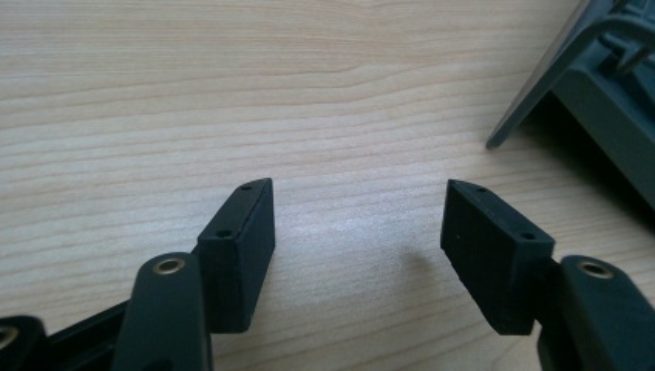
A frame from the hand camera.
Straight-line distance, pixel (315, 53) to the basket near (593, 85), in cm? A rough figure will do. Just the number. 11
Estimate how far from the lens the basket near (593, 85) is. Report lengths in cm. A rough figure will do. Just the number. 11
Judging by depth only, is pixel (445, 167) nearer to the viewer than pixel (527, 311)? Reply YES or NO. NO.
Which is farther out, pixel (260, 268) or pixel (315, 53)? pixel (315, 53)
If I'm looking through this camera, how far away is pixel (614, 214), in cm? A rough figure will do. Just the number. 13
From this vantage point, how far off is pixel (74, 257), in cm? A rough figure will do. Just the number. 10
